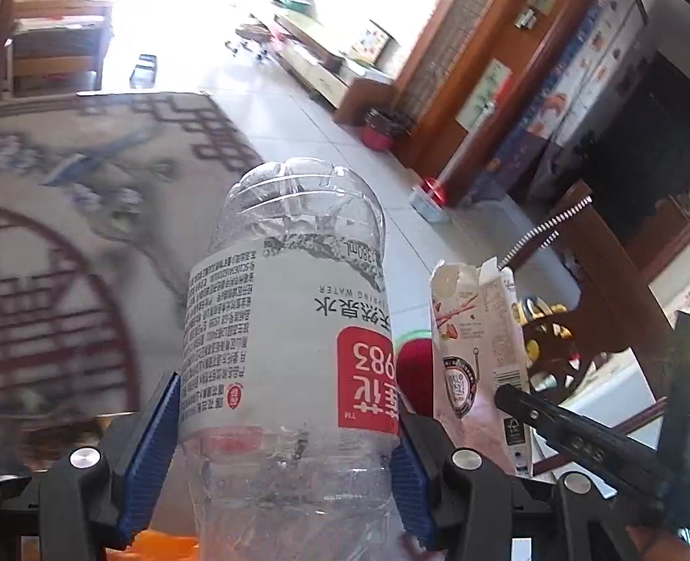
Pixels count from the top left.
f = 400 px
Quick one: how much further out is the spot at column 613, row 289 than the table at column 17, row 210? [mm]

256 millimeters

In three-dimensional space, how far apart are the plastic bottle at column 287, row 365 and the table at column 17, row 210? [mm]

407 millimeters

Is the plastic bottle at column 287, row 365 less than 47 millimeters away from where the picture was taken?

nope

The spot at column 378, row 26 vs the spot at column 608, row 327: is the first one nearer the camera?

nope

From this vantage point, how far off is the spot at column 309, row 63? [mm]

2660 millimeters

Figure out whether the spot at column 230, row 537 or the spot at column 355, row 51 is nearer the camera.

the spot at column 230, row 537

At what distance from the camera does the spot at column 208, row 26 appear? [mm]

2989 millimeters

